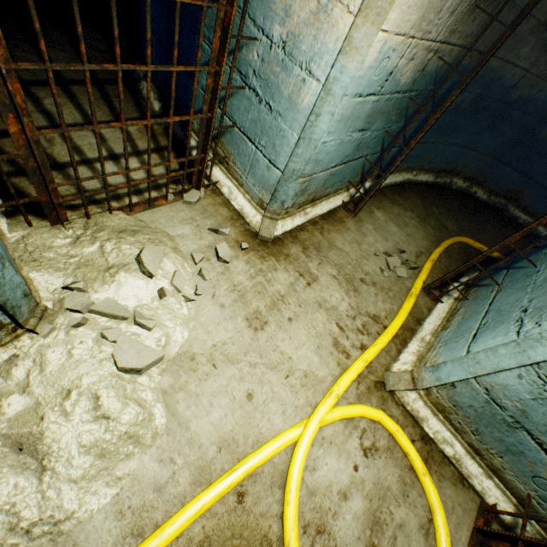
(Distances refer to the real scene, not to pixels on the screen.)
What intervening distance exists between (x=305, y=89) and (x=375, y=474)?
8.32 feet

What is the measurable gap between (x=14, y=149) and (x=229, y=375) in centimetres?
239

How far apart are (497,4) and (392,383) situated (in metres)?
2.95

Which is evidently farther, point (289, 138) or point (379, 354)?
point (379, 354)

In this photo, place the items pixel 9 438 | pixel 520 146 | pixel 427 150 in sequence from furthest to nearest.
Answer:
pixel 520 146
pixel 427 150
pixel 9 438

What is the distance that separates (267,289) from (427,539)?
194 cm

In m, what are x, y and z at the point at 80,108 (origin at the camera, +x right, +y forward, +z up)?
(-1.82, 2.59, 1.56)

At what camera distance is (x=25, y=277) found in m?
1.54

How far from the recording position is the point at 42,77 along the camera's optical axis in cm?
262

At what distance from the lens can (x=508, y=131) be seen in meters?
3.93

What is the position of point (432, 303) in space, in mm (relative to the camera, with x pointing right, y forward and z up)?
(1707, 2930, -325)

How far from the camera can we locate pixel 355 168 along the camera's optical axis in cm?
285

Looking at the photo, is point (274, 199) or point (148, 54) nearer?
point (148, 54)

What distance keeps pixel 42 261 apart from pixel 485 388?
2833mm

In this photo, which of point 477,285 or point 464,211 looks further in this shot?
point 464,211

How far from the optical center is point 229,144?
7.92ft

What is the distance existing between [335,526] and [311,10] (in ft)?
9.55

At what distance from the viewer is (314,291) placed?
245cm

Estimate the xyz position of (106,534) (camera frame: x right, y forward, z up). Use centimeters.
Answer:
(-77, 127, -121)

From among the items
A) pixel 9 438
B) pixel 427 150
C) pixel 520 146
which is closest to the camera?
pixel 9 438

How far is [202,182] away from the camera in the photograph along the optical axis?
240 cm

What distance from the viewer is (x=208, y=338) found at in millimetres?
1899

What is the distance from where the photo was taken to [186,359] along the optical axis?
1777 millimetres
